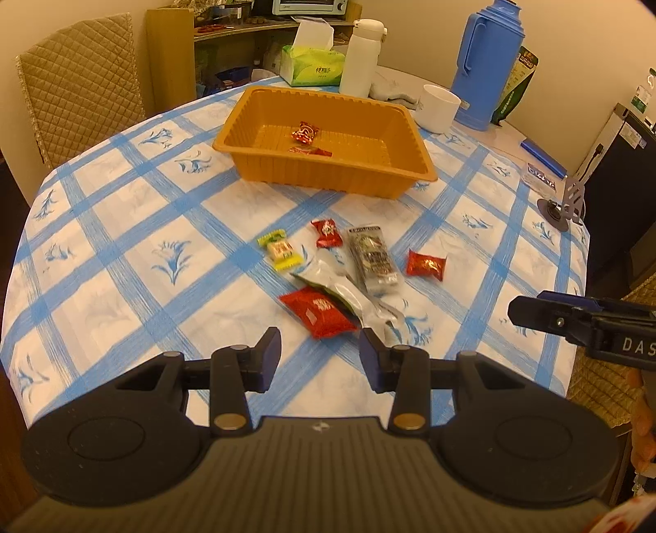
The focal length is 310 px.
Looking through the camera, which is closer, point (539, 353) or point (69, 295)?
point (69, 295)

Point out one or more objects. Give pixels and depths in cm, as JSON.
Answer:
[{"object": "blue thermos", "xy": [488, 62], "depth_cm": 51.3}, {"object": "flat red packet", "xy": [318, 312], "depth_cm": 26.0}, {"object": "red foil candy", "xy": [425, 265], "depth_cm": 32.8}, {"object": "orange tray", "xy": [263, 168], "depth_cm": 36.6}, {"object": "white mug", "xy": [439, 108], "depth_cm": 51.7}, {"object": "tissue box", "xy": [312, 70], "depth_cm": 58.8}]

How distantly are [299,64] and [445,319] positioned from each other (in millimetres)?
585

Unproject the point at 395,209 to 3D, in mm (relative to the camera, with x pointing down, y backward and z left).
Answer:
(-67, -401, -102)

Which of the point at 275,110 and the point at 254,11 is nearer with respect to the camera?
the point at 275,110

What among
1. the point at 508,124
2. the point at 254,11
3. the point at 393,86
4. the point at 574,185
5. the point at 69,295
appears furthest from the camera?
the point at 254,11

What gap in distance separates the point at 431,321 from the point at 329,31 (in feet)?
2.096

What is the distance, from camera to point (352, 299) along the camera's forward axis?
0.918 feet

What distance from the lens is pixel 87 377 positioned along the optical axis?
21.0cm

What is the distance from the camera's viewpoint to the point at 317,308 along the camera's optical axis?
0.261 meters

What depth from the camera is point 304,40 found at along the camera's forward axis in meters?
0.558

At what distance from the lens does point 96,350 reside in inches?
8.97

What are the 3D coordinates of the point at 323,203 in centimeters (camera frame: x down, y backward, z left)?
(-7.1, -38.5, -0.4)

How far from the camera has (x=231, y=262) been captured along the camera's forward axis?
1.026ft

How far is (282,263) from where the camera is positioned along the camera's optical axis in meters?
0.313

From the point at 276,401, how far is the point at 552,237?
1.724 feet

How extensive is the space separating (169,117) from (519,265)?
2.099ft

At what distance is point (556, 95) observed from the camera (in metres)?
0.804
